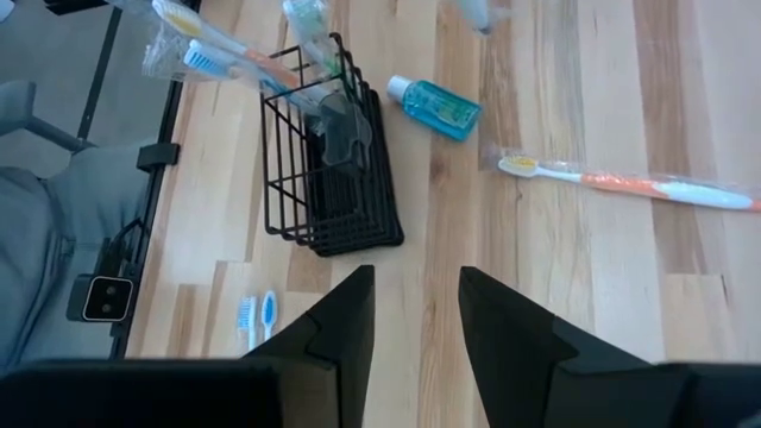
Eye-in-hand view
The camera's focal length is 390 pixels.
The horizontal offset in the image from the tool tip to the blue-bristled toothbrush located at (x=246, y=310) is 13.8 centimetres left.
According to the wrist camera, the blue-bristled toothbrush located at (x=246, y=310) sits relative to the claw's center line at 15.6 centimetres down.
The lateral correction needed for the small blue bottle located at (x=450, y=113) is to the right.
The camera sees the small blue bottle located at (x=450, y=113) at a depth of 34.3 centimetres.
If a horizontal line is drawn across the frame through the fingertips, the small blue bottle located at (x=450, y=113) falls above it.
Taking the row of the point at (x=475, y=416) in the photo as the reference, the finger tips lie above it.
